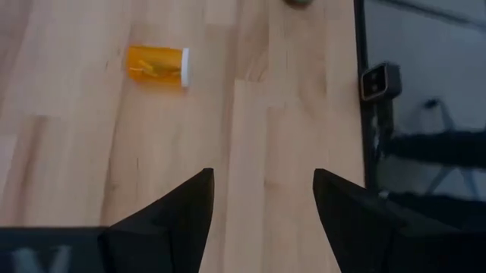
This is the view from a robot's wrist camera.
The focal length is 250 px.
0.64 in wide hole, the small orange bottle at pixel (156, 64) pass or not -> nope
What's the range from the camera to the small orange bottle at pixel (156, 64)? Report lengths in inches. -> 10.9 in
Could you tell me how long the small orange bottle at pixel (156, 64) is in the real world? Report lengths in inches. -> 2.7 in
